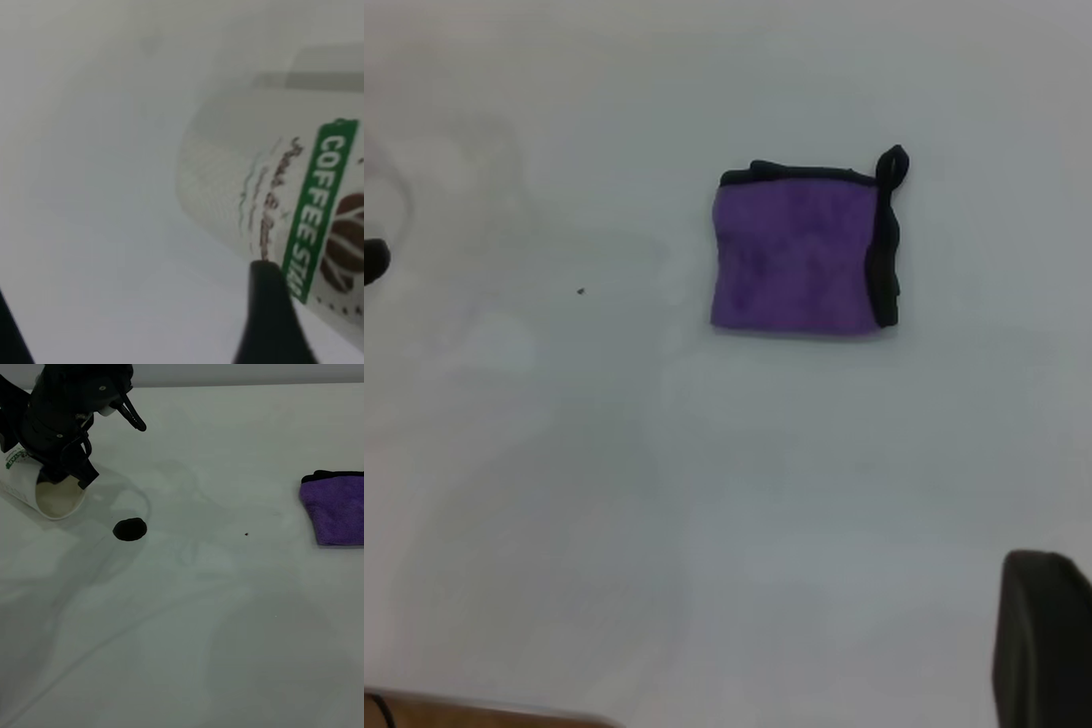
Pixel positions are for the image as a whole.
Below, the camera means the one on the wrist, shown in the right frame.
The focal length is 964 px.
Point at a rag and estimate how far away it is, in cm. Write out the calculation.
Location: (794, 270)
Edges: (715, 238), (898, 241)
Size in the image = sqrt((898 - 715)**2 + (241 - 238)**2) = 183 px
Actual size ~ 11.2 cm
Distance from the camera = focal length * actual size / size in the image = 964 * 11.2 / 183 = 59.0 cm
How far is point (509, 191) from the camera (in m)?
0.644
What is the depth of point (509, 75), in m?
0.703
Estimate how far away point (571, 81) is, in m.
0.693
